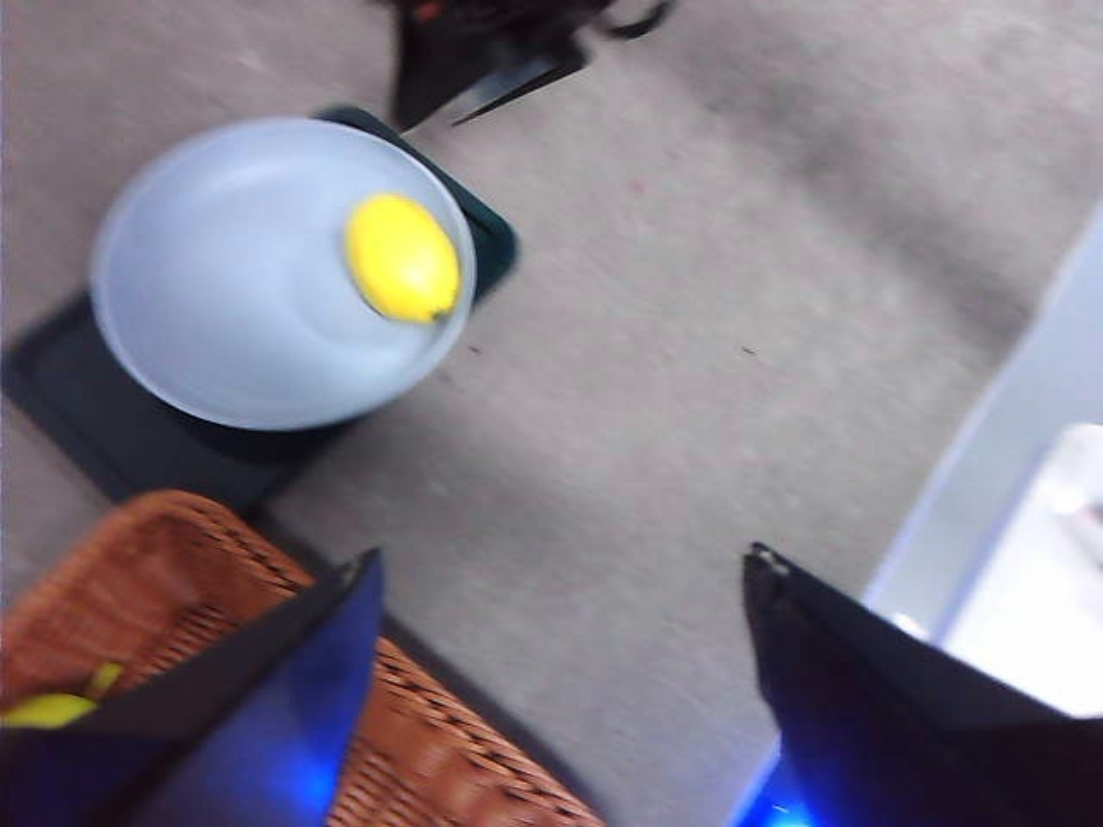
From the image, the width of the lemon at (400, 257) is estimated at 5.9 centimeters.
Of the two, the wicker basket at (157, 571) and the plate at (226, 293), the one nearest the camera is the wicker basket.
